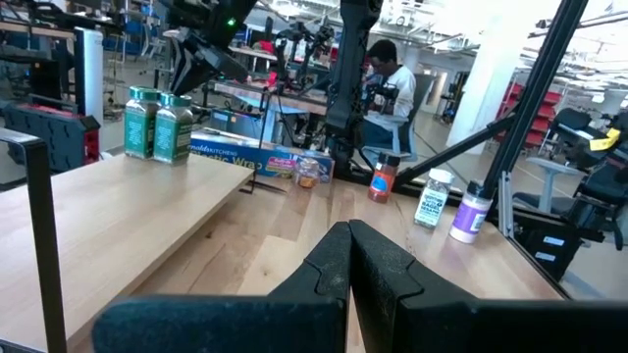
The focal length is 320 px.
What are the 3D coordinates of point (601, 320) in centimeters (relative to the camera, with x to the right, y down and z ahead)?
(3.1, 1.5, 3.4)

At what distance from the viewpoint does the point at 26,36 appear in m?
2.727

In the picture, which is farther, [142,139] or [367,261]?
[142,139]

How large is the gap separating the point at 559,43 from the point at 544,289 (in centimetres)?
45.9

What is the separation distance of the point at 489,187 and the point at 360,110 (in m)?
0.307

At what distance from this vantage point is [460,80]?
3871 millimetres

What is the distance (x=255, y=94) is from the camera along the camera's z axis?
1.939 metres

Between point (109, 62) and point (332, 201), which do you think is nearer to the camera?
point (332, 201)

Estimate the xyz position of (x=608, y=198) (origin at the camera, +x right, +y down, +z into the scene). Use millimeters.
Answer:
(651, 42, 700)

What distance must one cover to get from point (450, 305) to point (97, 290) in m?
0.285

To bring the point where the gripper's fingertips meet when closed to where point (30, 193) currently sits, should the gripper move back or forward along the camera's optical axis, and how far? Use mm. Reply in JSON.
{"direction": "forward", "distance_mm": 39}

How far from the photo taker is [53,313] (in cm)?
18.1

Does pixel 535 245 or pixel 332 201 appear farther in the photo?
pixel 535 245

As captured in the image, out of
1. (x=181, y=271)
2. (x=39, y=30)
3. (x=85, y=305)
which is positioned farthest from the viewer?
(x=39, y=30)

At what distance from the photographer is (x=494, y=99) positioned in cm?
359.7

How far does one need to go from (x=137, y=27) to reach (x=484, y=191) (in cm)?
444.6

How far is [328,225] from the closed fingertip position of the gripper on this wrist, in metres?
0.423

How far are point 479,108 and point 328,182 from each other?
139.50 inches

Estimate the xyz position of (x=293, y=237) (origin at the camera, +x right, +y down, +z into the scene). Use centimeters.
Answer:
(-3.3, 8.5, 46.8)

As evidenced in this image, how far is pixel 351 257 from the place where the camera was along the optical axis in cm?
8.1

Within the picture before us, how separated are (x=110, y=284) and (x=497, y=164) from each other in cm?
74.8

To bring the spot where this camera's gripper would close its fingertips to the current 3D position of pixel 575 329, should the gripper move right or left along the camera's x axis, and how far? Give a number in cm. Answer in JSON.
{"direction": "right", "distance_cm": 1.8}

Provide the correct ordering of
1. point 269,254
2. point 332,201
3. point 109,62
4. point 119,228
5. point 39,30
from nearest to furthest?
point 119,228, point 269,254, point 332,201, point 39,30, point 109,62

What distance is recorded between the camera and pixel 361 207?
0.627 metres

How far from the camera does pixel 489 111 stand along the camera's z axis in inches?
143.29

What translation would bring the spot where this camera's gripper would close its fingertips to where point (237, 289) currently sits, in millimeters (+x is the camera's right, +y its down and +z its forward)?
(-95, 100, 233)

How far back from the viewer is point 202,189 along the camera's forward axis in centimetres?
44.8
